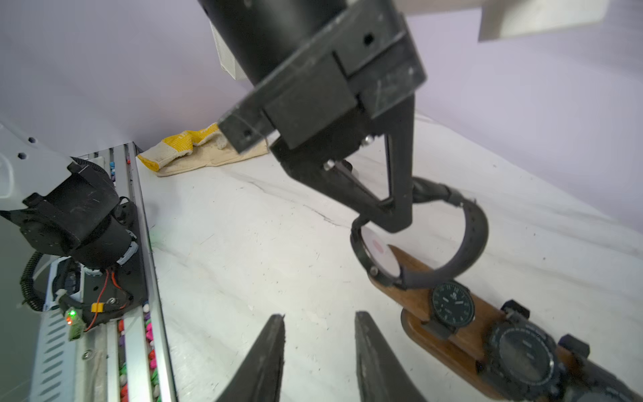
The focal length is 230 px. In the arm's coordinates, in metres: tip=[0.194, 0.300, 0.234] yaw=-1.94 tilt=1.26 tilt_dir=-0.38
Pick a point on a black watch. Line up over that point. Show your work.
Black watch: pixel (523, 369)
Going straight down, the gripper lands at: (313, 397)
Gap right in the picture ≈ 0.172 m
Gap up in the picture ≈ 0.009 m
Picture right, in the arm's axes = (cos(yaw), sin(yaw)) = (cos(-1.94), sin(-1.94)) = (-0.361, -0.933)
Picture up, in the arm's axes = (-sin(yaw), cos(yaw)) = (0.933, -0.361)
Move = gap right × picture right + gap up × picture up = 0.172 × (-0.361, -0.933) + 0.009 × (0.933, -0.361) = (-0.054, -0.164) m
New position = tip + move = (0.194, 0.300) + (-0.054, -0.164) = (0.140, 0.136) m
Distance to move = √((-0.054)² + (-0.164)²) = 0.173 m
Lined up already (within 0.02 m)? 0.173 ≥ 0.02, so no
